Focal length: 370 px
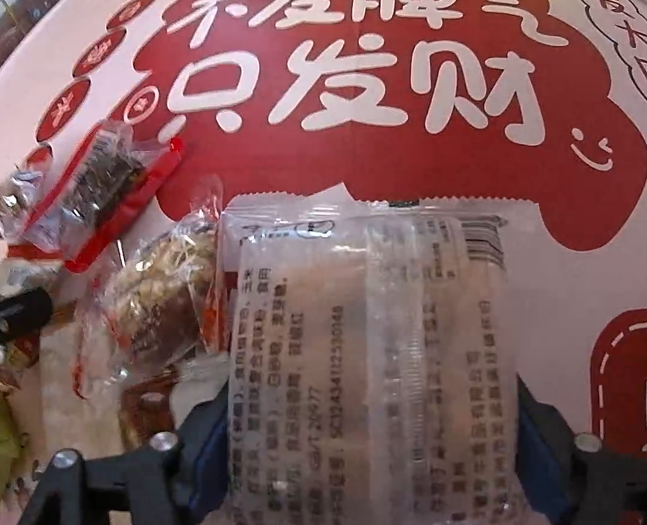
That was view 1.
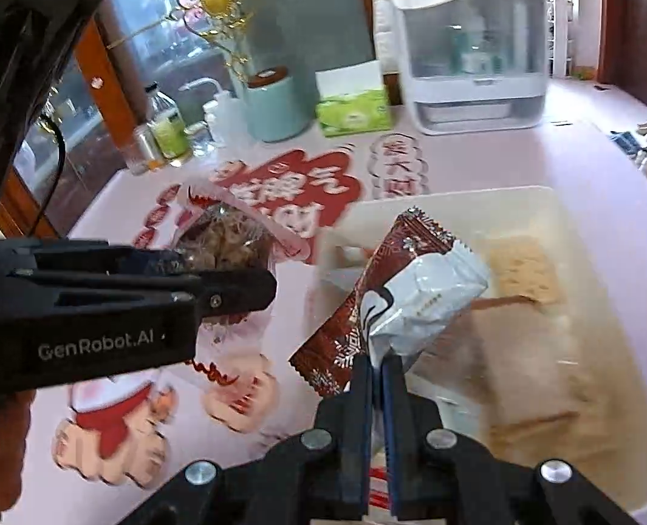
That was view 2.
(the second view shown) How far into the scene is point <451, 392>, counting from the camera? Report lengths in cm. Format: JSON {"result_cm": 25.2}
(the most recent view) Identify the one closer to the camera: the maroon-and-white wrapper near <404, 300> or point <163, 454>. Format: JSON {"result": "maroon-and-white wrapper near <404, 300>"}
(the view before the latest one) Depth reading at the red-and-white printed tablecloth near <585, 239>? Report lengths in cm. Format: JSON {"result_cm": 12.4}
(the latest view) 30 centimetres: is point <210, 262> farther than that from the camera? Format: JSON {"result": false}
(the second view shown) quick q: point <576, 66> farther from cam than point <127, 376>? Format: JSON {"result": true}
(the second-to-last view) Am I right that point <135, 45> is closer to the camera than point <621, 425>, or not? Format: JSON {"result": false}
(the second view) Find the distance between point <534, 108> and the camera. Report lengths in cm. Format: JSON {"result_cm": 52.9}
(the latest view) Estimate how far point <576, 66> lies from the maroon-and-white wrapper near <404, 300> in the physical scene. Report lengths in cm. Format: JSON {"result_cm": 349.6}
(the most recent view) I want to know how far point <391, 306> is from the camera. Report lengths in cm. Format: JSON {"result_cm": 12.7}
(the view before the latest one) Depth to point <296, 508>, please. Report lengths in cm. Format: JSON {"result_cm": 7.3}
